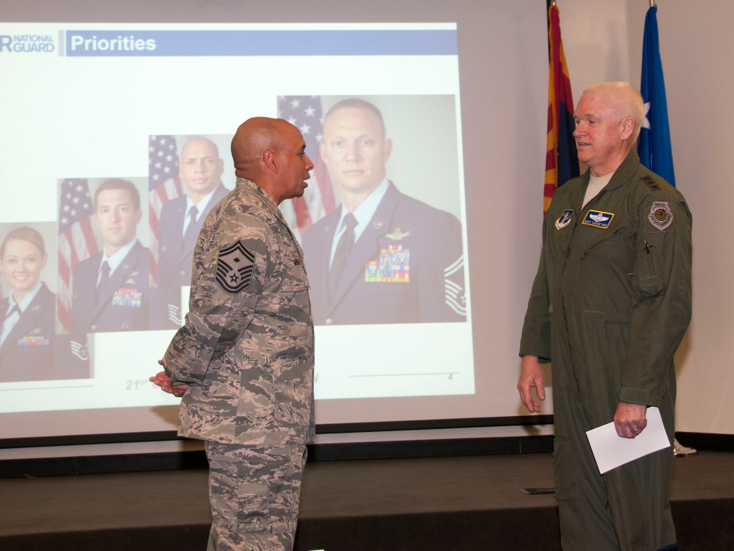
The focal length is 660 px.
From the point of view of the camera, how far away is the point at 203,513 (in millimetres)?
2564

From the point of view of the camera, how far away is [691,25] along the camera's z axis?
12.8 ft

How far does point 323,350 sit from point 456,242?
982mm

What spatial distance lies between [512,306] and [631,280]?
7.14ft

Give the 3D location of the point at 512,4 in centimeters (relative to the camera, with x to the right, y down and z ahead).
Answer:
(89, -165, 402)

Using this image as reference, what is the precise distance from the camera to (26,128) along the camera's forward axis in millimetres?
3637

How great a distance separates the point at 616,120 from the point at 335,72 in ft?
7.68

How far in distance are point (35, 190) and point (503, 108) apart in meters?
2.70

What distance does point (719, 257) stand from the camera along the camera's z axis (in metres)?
3.72

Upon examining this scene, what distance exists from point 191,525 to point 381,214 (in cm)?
200

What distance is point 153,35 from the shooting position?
376cm

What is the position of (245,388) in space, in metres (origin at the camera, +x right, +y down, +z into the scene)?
(-0.29, 0.27, 1.61)

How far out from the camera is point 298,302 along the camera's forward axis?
66.5 inches

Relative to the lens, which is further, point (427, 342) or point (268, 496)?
point (427, 342)

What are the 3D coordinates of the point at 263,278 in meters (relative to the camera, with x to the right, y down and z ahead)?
(-0.25, 0.01, 1.59)

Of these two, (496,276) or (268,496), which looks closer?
(268,496)

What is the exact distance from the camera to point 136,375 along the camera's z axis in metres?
3.58

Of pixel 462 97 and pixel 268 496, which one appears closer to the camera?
pixel 268 496

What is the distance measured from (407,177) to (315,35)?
38.6 inches

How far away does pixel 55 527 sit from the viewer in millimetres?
2422

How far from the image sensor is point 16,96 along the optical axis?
3.64 metres
